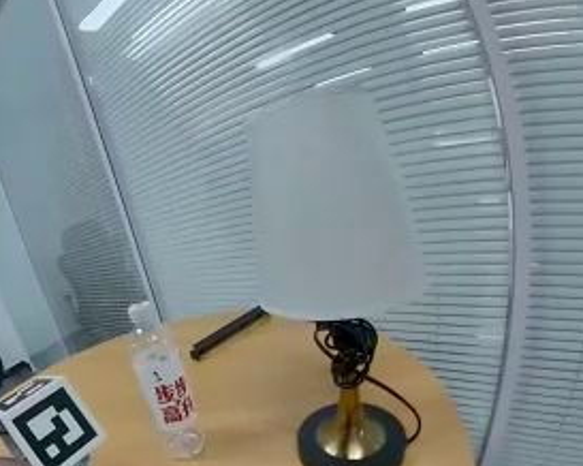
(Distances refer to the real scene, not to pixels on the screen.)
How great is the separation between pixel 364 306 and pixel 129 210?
1044 mm

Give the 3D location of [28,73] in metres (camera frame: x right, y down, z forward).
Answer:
(-1.055, -0.813, 1.127)

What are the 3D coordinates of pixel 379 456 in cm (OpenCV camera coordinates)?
(11.7, 23.5, 32.6)

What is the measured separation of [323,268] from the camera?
0.26 metres

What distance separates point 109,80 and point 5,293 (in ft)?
7.38

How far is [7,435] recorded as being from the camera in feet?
0.45

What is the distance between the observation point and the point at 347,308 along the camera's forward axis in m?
0.26

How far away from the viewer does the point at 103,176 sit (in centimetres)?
108.4

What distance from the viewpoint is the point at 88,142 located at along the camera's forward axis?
107.3 centimetres

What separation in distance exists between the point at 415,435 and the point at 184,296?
88.5 centimetres

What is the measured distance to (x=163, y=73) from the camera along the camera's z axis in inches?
35.38

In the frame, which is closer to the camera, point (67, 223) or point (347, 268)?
point (347, 268)

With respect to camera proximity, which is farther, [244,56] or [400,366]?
[244,56]

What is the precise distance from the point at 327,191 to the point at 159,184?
0.87m

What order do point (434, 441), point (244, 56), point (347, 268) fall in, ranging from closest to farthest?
point (347, 268) → point (434, 441) → point (244, 56)

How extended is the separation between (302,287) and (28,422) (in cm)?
24.1

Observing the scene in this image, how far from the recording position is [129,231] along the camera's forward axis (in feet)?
3.58

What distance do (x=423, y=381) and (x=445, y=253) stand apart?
32.5cm

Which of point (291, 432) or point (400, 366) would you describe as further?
point (400, 366)

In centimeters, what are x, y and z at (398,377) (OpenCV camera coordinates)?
(18.5, 21.8, 51.8)

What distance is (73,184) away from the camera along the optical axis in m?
1.18

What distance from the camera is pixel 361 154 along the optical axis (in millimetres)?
268

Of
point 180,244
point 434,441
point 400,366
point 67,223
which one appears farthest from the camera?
point 67,223
